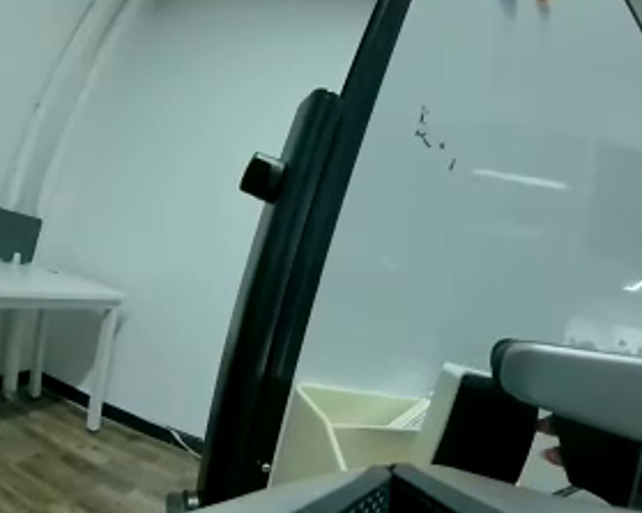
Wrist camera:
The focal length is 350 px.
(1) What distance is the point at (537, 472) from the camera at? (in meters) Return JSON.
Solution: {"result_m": 0.335}
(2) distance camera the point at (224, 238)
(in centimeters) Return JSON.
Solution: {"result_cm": 177.6}
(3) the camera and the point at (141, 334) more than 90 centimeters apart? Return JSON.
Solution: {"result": true}
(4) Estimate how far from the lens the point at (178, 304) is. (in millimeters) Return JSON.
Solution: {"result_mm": 1770}
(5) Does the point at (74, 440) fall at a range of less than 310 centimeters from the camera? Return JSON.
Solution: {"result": true}
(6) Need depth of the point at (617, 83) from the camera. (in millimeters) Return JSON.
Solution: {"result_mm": 391}
